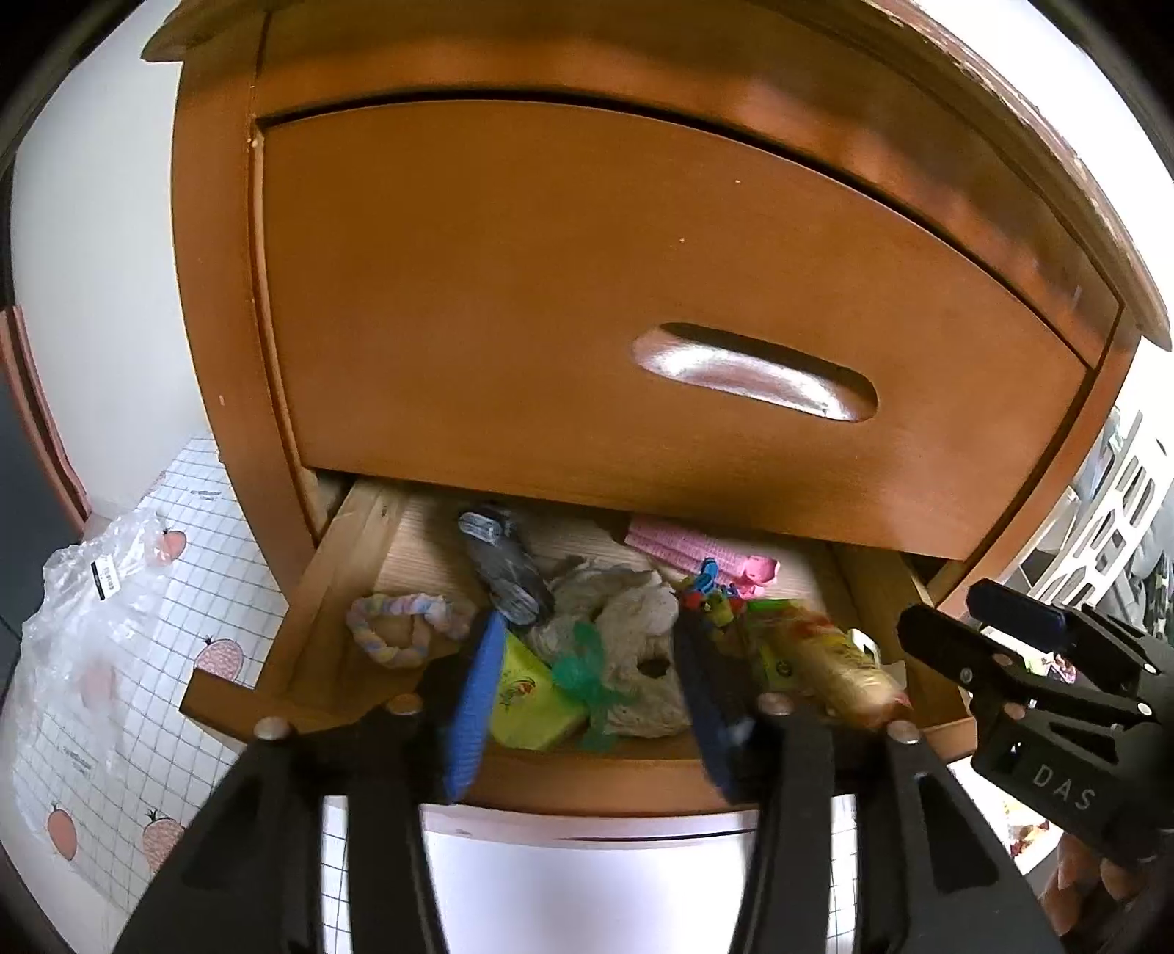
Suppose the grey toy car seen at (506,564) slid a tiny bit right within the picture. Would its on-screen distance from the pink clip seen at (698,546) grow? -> No.
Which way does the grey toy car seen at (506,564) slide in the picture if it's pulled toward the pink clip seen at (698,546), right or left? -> Right.
